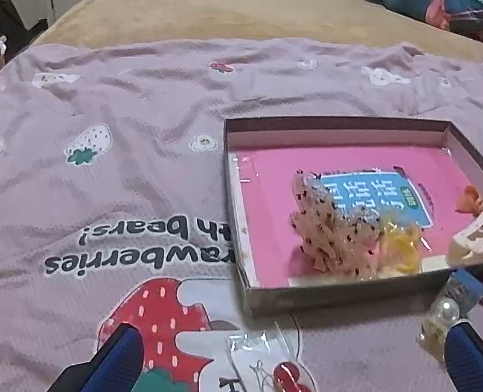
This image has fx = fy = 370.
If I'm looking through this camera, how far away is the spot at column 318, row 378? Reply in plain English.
0.230m or so.

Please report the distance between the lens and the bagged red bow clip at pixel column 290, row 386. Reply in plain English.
Maybe 0.211m.

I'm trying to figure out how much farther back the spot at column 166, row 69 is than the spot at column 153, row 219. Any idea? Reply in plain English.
About 0.230m further away.

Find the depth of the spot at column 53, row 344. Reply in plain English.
About 0.242m.

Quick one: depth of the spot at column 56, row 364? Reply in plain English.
Estimated at 0.228m.

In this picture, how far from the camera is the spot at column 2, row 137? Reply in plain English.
It's 0.432m away.

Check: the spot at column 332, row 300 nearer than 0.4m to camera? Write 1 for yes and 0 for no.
1

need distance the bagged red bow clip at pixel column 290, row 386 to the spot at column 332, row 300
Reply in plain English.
Somewhere around 0.081m.

